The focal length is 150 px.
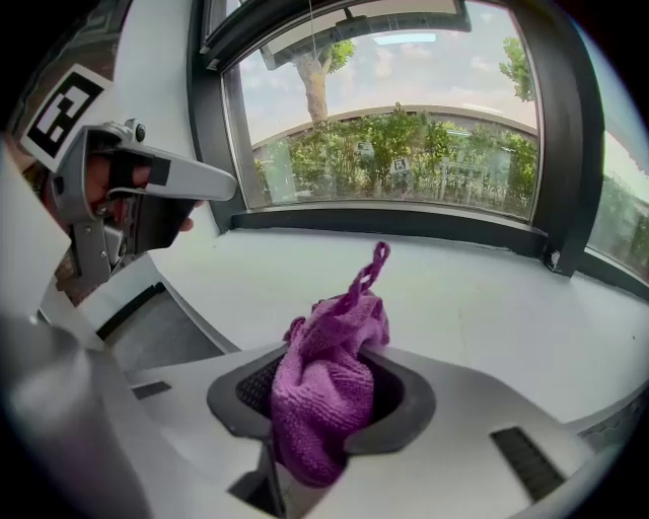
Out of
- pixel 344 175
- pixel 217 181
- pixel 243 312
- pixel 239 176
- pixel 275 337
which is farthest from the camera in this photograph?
pixel 239 176

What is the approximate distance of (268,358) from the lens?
3.00 inches

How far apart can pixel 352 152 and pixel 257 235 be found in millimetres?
329

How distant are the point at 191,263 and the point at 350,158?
0.48 metres

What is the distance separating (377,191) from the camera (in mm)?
338

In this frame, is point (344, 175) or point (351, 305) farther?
point (344, 175)

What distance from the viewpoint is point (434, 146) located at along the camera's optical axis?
0.23 meters

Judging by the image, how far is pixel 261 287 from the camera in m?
0.21

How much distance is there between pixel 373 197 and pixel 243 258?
1.084 ft

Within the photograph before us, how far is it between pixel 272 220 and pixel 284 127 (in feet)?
0.90

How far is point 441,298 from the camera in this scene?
0.485 feet

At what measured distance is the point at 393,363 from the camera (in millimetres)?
65

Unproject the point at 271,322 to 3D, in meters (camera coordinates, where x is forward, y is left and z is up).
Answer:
(0.156, 0.058, -0.062)

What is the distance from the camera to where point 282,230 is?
0.40 m

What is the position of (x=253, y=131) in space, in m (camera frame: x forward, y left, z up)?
(0.381, 0.234, 0.442)

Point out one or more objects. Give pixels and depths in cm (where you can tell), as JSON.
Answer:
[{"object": "white sill", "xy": [457, 295], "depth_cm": 14.5}, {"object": "purple cloth", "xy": [326, 400]}]

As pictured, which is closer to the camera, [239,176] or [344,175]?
[344,175]

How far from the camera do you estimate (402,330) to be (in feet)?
0.43
